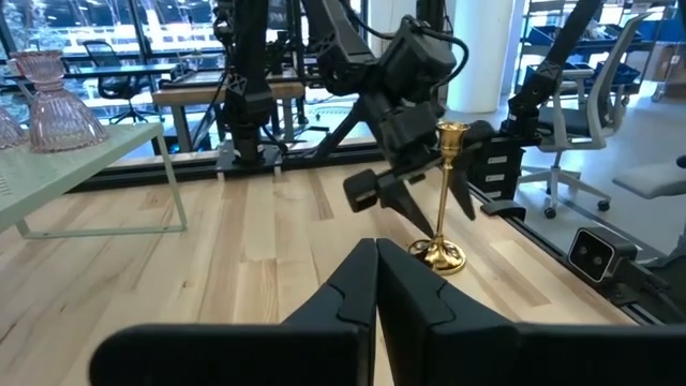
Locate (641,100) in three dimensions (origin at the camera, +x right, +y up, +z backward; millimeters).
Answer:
(4280, 1386, -4960)

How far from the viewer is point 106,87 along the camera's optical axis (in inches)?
146.21

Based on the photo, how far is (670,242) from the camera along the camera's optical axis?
187.5 cm

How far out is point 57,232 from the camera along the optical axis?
1.676 ft

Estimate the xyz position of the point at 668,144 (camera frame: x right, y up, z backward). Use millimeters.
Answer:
(3140, 505, -3338)

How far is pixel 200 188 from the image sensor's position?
2.127 feet

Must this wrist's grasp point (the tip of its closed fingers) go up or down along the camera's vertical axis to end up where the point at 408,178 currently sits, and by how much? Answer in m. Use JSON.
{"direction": "up", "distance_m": 0.040}

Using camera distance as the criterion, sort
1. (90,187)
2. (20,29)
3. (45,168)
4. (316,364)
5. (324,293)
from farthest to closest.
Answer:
(20,29), (90,187), (45,168), (324,293), (316,364)

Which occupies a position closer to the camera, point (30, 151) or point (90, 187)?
point (30, 151)

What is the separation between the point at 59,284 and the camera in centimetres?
40.1

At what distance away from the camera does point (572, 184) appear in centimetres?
237.5

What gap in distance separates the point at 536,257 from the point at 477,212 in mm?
122

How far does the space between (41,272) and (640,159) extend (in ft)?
12.906

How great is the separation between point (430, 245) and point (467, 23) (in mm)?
4475

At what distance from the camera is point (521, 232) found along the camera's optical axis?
1.529 feet

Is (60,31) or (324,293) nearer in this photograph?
(324,293)

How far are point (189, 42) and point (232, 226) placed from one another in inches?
164.04

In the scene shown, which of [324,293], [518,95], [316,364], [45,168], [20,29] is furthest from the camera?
[20,29]

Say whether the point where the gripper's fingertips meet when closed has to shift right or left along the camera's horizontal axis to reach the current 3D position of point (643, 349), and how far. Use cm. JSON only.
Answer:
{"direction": "right", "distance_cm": 2.0}

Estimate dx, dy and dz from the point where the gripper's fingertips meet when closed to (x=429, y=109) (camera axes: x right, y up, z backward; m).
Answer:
(0.078, 0.110, -0.257)

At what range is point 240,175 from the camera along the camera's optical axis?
2.251 ft

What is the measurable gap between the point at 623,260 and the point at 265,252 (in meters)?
0.390

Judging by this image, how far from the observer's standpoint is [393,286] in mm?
80

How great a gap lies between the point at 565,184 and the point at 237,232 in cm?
273.9

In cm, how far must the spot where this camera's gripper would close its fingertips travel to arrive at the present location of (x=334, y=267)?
31.0

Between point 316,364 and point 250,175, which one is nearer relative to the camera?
point 316,364

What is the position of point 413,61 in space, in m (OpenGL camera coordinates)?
(0.075, 0.149, -0.383)
